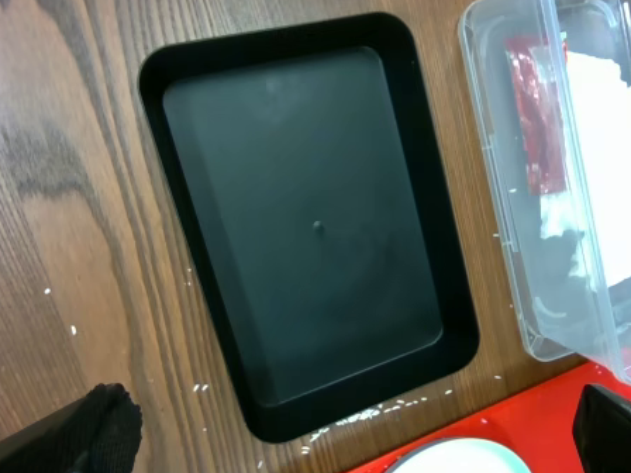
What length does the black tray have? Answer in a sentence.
It's 28.6 cm long.
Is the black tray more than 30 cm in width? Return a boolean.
False
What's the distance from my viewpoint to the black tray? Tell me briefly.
About 34.0 cm from the camera.
